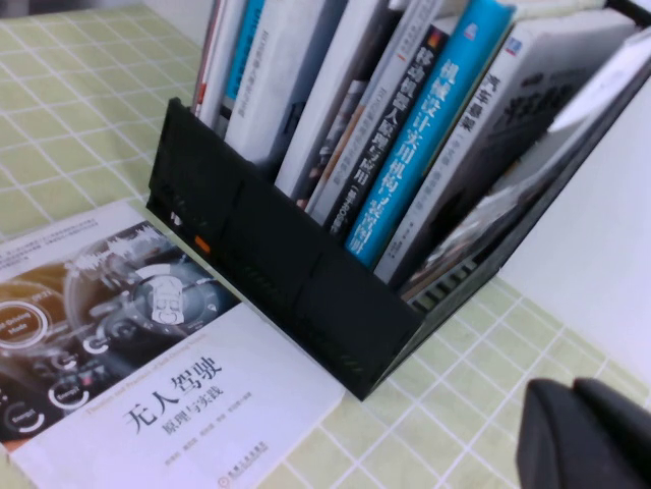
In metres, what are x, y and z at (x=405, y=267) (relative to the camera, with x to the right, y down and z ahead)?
(0.063, 0.011, 0.442)

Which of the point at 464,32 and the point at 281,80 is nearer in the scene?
the point at 464,32

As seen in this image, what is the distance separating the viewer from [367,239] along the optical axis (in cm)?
41.8

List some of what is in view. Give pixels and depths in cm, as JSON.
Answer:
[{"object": "table", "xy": [448, 409], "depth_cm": 47.9}, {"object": "book holder", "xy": [296, 269], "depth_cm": 44.3}]

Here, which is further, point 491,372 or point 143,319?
point 491,372

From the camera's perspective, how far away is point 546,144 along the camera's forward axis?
13.49 inches

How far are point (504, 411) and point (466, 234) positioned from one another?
0.578 feet

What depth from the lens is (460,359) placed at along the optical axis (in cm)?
52.6

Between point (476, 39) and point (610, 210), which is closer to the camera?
point (476, 39)

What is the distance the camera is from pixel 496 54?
340 mm

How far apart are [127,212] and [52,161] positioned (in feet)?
0.274

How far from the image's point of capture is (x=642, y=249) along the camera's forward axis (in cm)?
54.2

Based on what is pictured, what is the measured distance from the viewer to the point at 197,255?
510 mm

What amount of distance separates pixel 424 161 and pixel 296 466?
0.210 m

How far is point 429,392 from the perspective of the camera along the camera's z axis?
1.592ft

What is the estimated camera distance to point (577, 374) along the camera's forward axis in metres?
0.563

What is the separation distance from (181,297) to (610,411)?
1.285ft

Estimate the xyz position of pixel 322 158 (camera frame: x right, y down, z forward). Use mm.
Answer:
(4, -68, 444)
